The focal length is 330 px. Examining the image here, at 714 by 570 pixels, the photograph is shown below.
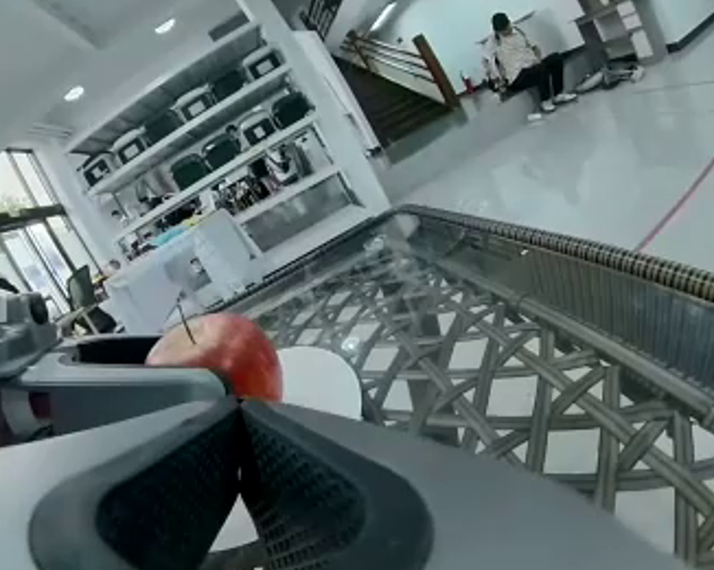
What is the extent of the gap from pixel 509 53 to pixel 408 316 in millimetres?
4282

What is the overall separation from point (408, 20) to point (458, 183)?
15.311ft

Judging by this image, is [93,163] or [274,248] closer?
[93,163]

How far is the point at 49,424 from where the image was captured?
10.8 centimetres

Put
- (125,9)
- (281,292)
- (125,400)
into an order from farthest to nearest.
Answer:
(125,9), (281,292), (125,400)

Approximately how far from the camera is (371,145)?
16.247ft

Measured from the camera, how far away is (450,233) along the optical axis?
0.35 m

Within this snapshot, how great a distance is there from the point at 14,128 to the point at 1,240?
325.2 cm

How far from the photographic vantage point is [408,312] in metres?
0.27

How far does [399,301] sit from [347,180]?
2819 mm

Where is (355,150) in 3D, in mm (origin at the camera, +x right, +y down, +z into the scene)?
(34, -1181, 2852)

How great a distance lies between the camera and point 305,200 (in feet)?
11.23

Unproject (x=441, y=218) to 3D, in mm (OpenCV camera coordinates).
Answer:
(96, -73, 383)

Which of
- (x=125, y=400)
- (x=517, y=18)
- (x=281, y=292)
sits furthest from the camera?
(x=517, y=18)

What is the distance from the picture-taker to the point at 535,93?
3.30m

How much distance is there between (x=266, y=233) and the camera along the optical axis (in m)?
3.38

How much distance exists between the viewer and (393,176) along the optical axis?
10.783ft

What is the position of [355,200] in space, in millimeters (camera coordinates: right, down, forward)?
(10, -782, 3108)

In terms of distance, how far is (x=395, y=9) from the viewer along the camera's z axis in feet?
17.42

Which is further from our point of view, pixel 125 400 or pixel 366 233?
pixel 366 233

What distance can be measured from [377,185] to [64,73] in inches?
129.11

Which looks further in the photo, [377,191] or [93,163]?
[377,191]

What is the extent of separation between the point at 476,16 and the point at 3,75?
636.3 cm
